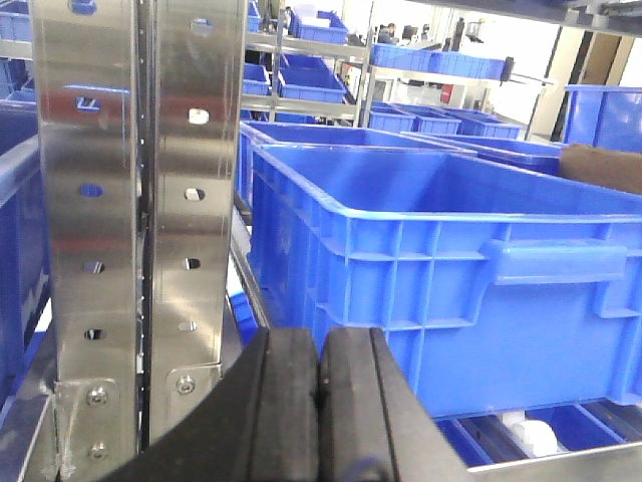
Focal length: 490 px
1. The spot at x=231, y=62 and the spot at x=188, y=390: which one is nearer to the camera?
The spot at x=231, y=62
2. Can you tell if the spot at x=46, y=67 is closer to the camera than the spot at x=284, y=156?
Yes
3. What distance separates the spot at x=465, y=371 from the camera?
37.6 centimeters
